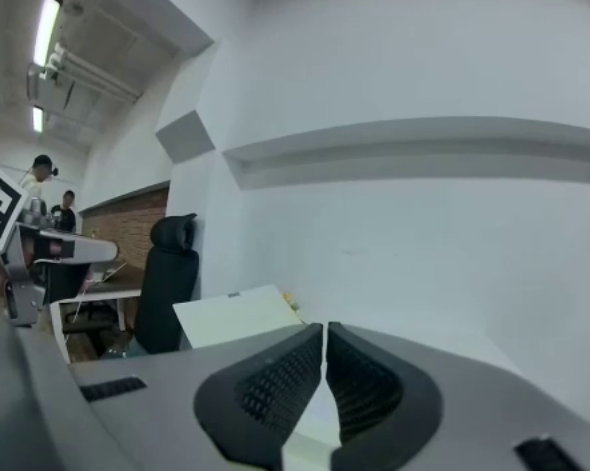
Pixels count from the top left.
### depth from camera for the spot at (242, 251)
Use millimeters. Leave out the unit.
1009

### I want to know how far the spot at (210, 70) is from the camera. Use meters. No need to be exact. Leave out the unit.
0.80

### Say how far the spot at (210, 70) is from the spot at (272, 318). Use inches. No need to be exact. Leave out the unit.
44

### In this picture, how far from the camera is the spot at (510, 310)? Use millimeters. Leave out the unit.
436

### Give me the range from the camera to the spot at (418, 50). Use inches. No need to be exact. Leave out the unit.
19

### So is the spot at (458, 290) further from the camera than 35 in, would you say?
No

